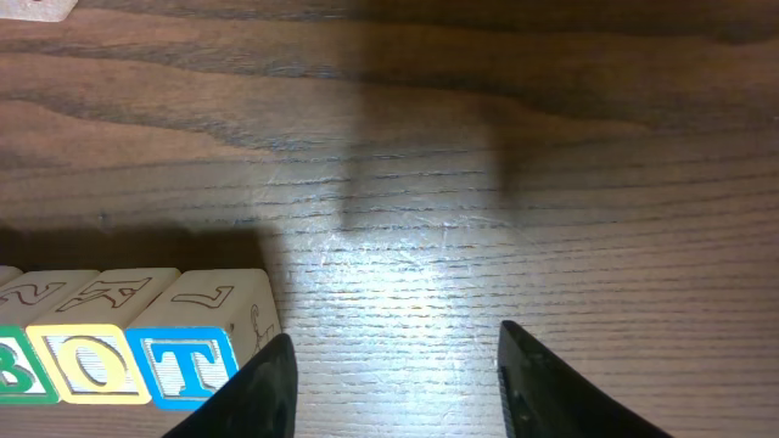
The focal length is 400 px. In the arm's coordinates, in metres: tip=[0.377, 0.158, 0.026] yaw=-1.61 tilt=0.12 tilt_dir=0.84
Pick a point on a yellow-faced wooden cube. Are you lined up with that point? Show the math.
Yellow-faced wooden cube: at (77, 336)
Spot straight below the gripper: (396, 287)
Error right in the picture ≈ -0.087 m
Error up in the picture ≈ -0.003 m
Picture right, in the arm's axes = (cos(yaw), sin(yaw)) = (cos(-1.61), sin(-1.61)) = (-0.039, -0.999)
Picture up, in the arm's axes = (-sin(yaw), cos(yaw)) = (0.999, -0.039)
Move = error right × picture right + error up × picture up = -0.087 × (-0.039, -0.999) + (-0.003) × (0.999, -0.039) = (0.000, 0.087) m
Target = tip + move = (0.377, 0.158) + (0.000, 0.087) = (0.377, 0.245) m
Distance to move = √(0.000² + 0.087²) = 0.087 m
Lined up (within 0.02 m)? 0.087 ≥ 0.02, so no
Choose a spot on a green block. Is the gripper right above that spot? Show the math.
Green block: at (26, 383)
Spot straight below the gripper: (396, 287)
Error right in the picture ≈ -0.108 m
Error up in the picture ≈ -0.022 m
Picture right, in the arm's axes = (cos(yaw), sin(yaw)) = (cos(-1.61), sin(-1.61)) = (-0.039, -0.999)
Picture up, in the arm's axes = (-sin(yaw), cos(yaw)) = (0.999, -0.039)
Move = error right × picture right + error up × picture up = -0.108 × (-0.039, -0.999) + (-0.022) × (0.999, -0.039) = (-0.018, 0.109) m
Target = tip + move = (0.377, 0.158) + (-0.018, 0.109) = (0.359, 0.267) m
Distance to move = √((-0.018)² + 0.109²) = 0.110 m
Lined up (within 0.02 m)? 0.110 ≥ 0.02, so no
